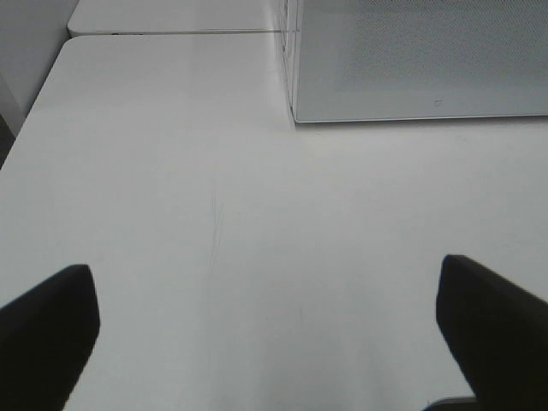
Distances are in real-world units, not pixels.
- point [203, 223] ↔ point [77, 30] distance: 54.5 cm
- point [285, 336] z distance from camera: 36.9 cm
- point [347, 293] depth estimate: 39.6 cm
- z offset point [77, 30] from point [225, 216]: 32.4 cm
- point [241, 346] z-depth: 36.3 cm
- Euclidean distance point [347, 293] to point [241, 346]: 10.8 cm
- point [203, 223] z-depth: 45.6 cm
